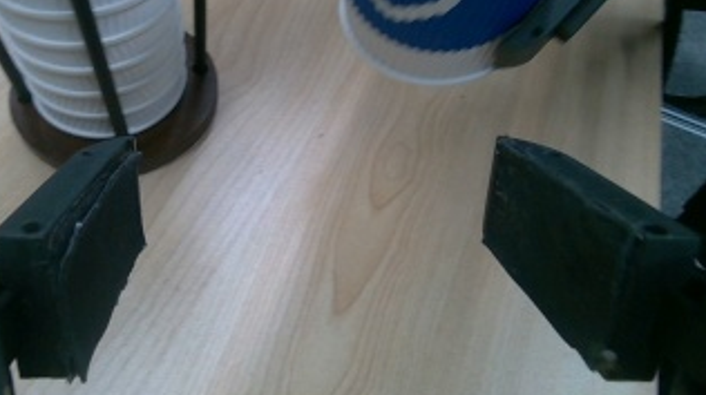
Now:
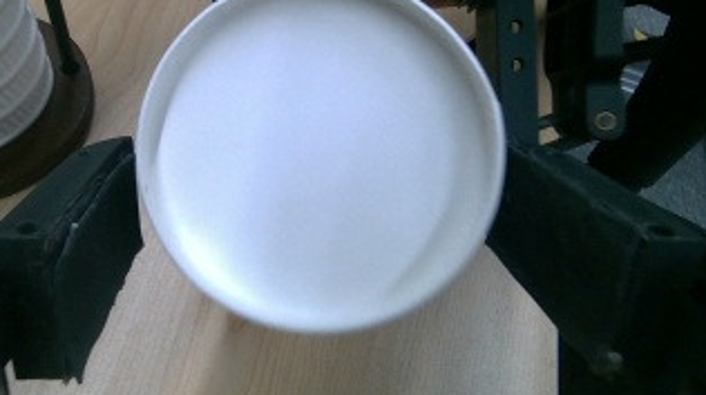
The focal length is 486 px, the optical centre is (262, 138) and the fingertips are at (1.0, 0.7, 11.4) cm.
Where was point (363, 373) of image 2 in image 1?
[456, 370]
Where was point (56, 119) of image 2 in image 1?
[188, 111]
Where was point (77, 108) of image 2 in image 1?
[205, 103]
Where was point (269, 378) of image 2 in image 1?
[369, 359]
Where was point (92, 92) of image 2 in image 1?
[216, 92]
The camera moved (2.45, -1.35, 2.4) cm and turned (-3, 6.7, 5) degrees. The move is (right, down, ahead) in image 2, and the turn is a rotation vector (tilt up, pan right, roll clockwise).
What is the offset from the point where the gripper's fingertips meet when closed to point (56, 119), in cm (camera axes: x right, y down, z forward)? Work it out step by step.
Same point in image 1: (188, 111)
Lens distortion: small
With the camera's turn undone = (188, 111) rotated by (3, -6.7, -5) degrees = (125, 94)
Shift in x = 125 - 56 = 69 px
Pixels from centre = 125 - 262 = -137 px
Depth = (focal length * move right - pixels from centre * move ahead) / shift = (486 * 2.45 - (-137) * 2.4) / 69 = (1190.7 - (-328.8)) / 69 = 1519.5 / 69 = 22.0 cm
Right of the camera = (x - centre x) * depth / focal length = (56 - 262) * 22.0 / 486 = -9.3 cm
Down from the camera = (y - centre y) * depth / focal length = (119 - 138) * 22.0 / 486 = -0.9 cm
From the fingertips = (right, down, depth) - fingertips = (-9.3, -0.9, 22.0) - (1.0, 0.7, 11.4) = (-10.3, -1.6, 10.6) cm
Between the fingers? no
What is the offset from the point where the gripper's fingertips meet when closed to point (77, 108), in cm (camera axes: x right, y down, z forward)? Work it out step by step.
Same point in image 1: (205, 103)
Lens distortion: small
With the camera's turn undone = (205, 103) rotated by (3, -6.7, -5) degrees = (142, 84)
Shift in x = 142 - 77 = 65 px
Pixels from centre = 142 - 262 = -120 px
Depth = (focal length * move right - pixels from centre * move ahead) / shift = (486 * 2.45 - (-120) * 2.4) / 65 = (1190.7 - (-288)) / 65 = 1478.7 / 65 = 22.7 cm
Right of the camera = (x - centre x) * depth / focal length = (77 - 262) * 22.7 / 486 = -8.6 cm
Down from the camera = (y - centre y) * depth / focal length = (108 - 138) * 22.7 / 486 = -1.4 cm
From the fingertips = (right, down, depth) - fingertips = (-8.6, -1.4, 22.7) - (1.0, 0.7, 11.4) = (-9.6, -2.1, 11.3) cm
Between the fingers? no
